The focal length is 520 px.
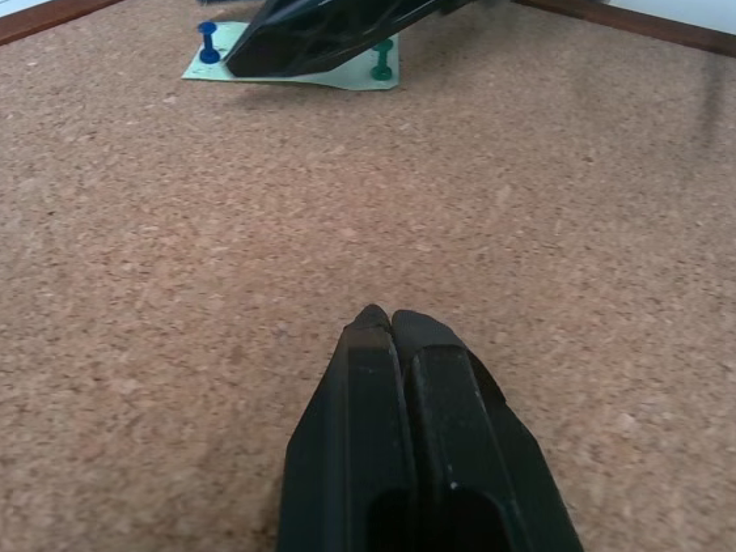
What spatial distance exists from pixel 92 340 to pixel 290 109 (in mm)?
99

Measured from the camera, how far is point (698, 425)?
102 mm

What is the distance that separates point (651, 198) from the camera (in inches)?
5.88

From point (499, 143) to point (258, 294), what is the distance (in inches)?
3.65

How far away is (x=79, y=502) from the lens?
83mm

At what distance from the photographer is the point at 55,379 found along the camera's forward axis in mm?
98

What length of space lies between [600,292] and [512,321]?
25mm

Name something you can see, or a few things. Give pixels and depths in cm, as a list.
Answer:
- green pin (384,59): 18.6 cm

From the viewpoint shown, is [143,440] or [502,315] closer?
[143,440]

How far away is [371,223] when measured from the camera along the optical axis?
0.440 ft

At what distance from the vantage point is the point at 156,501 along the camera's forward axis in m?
0.09

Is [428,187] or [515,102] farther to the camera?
[515,102]

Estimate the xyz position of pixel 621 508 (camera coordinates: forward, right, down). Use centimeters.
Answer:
(9.0, 4.4, 4.1)

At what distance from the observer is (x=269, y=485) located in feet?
0.29

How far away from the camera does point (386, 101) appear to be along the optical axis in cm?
17.5

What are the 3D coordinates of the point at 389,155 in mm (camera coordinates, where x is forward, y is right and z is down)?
(154, 6, -36)

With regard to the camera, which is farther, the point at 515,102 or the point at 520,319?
the point at 515,102

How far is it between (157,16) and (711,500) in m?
0.24
